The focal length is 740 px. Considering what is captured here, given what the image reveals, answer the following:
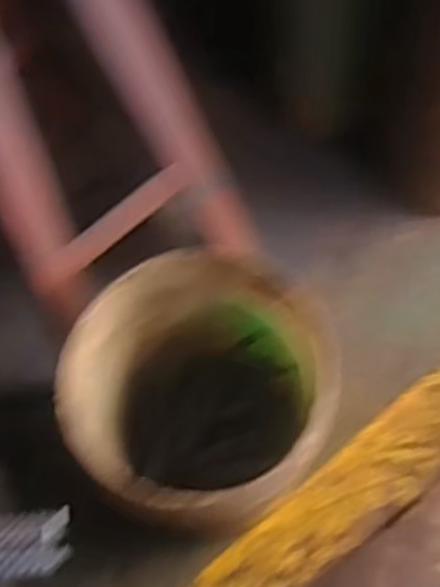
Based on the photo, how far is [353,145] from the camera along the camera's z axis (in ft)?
4.093

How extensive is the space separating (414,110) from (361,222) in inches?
7.84

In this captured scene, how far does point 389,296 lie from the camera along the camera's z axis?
45.43 inches

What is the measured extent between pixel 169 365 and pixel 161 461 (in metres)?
0.126

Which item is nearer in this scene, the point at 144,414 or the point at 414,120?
the point at 144,414

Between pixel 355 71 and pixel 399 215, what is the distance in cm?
25.1

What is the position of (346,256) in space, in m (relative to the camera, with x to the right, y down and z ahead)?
(0.203, -0.060, 1.164)

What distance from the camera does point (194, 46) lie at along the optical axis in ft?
4.425

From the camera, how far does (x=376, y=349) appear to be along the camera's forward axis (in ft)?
3.730

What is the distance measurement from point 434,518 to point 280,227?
520 mm

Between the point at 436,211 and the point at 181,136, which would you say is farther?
the point at 436,211

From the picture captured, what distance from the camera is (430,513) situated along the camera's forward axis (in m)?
1.145

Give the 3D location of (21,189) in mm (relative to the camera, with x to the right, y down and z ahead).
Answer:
(-218, -116, 817)

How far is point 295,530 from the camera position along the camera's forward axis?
1.019 m

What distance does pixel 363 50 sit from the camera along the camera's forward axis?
1111mm

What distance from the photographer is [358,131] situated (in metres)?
1.223

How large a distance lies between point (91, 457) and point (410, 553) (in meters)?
0.550

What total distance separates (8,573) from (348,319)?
730 millimetres

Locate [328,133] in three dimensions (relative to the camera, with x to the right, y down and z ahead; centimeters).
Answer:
(18.8, -28.0, 125.8)

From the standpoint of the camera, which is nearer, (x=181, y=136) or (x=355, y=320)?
(x=181, y=136)

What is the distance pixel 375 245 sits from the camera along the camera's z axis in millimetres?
1177
